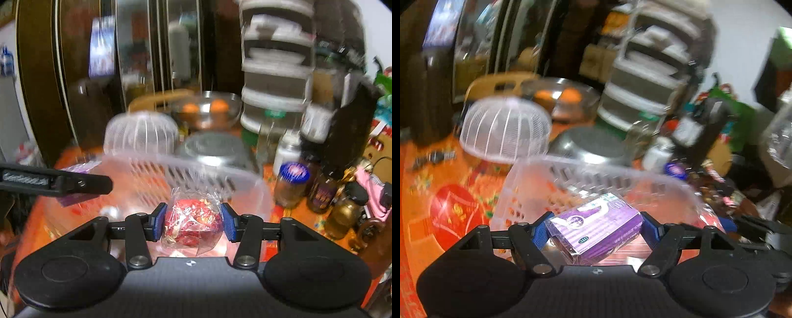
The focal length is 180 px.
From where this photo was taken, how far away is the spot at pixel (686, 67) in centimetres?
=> 49.0 centimeters
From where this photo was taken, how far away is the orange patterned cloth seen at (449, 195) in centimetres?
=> 27.2 centimeters
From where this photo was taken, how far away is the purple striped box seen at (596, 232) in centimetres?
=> 11.3 centimeters
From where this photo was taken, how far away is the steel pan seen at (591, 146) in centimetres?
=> 41.6 centimeters
